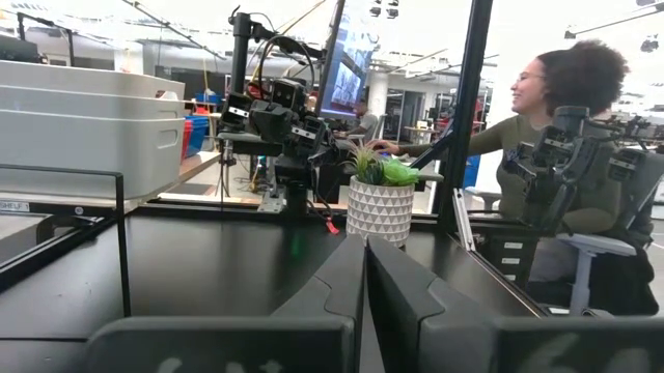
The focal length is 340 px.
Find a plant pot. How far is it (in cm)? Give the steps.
Pixel: (379, 203)
Endpoints: (348, 207), (410, 217)
Size in pixels = √((410 - 348)² + (217 - 207)²) = 63 px
True size ≈ 11.8 cm
Distance from the camera = focal length · true size / size in pixels = 340 · 11.8 / 63 = 63.7 cm
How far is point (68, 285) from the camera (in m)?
0.377
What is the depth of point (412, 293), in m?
0.067
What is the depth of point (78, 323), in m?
0.325
